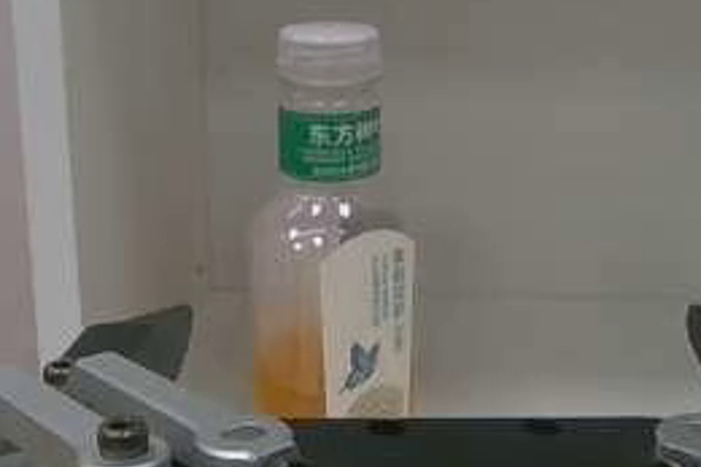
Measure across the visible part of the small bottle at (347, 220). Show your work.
Physical size ~ 5.6 cm
Opposite edges: (257, 220), (397, 220)
Size in pixels = 397 - 257 = 140 px
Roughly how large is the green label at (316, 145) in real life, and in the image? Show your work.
Physical size ~ 3.9 cm
Opposite edges: (279, 145), (378, 145)
Size in pixels = 378 - 279 = 99 px
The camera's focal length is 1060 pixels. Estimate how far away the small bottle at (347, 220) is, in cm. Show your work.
Distance from the camera = focal length * physical size / size in pixels = 1060 * 5.6 / 140 = 42.4 cm
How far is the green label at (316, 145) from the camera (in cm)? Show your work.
Distance from the camera = focal length * physical size / size in pixels = 1060 * 3.9 / 99 = 41.8 cm
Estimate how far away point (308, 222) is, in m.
0.409
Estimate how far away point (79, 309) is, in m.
0.405
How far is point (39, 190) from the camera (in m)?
0.394
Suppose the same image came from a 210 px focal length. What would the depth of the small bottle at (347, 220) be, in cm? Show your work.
Distance from the camera = focal length * physical size / size in pixels = 210 * 5.6 / 140 = 8.4 cm
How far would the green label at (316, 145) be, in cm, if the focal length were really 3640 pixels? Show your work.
Distance from the camera = focal length * physical size / size in pixels = 3640 * 3.9 / 99 = 143.4 cm
